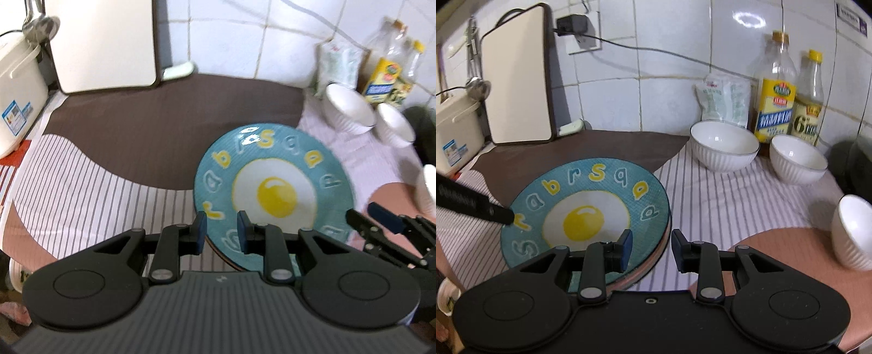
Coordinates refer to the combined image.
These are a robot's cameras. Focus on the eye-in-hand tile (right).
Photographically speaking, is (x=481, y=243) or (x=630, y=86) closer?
(x=481, y=243)

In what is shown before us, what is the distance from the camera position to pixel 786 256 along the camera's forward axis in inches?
7.85

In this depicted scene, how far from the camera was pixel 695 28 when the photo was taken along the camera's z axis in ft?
0.983

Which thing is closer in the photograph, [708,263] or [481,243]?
[708,263]

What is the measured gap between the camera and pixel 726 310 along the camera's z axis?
50 mm

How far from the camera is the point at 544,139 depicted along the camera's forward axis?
1.472 feet

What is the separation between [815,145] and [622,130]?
19.92 inches

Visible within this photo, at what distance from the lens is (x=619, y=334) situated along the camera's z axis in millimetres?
41

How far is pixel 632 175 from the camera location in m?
0.265

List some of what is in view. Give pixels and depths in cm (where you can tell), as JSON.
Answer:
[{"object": "large bowl", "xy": [725, 145], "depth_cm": 35.0}, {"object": "white rice cooker", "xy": [455, 131]}, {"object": "cutting board", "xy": [518, 82], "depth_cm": 37.6}, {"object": "bag", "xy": [725, 99], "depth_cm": 36.0}, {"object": "medium bowl", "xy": [797, 159]}, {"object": "small bowl", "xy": [853, 231]}]

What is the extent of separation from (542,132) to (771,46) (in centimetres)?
54.6

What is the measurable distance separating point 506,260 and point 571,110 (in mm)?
419

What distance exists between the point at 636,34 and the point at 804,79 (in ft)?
1.170

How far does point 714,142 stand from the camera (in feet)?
1.154

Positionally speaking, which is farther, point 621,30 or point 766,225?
point 621,30

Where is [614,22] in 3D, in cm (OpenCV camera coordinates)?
(-7.4, -34.4, 31.2)

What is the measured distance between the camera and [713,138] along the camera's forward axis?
0.351 meters

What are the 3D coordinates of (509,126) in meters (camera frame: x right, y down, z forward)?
(-0.397, -0.175, 0.448)
